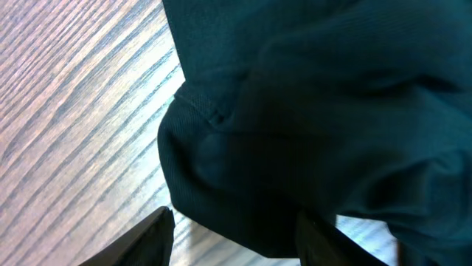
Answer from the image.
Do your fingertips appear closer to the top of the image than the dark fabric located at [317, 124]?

No.

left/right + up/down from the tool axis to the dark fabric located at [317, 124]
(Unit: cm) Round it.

4 cm to the right and 3 cm up.

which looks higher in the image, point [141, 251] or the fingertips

The fingertips are higher in the image.

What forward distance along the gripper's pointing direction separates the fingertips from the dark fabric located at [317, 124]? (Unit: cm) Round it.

Around 2 cm to go.

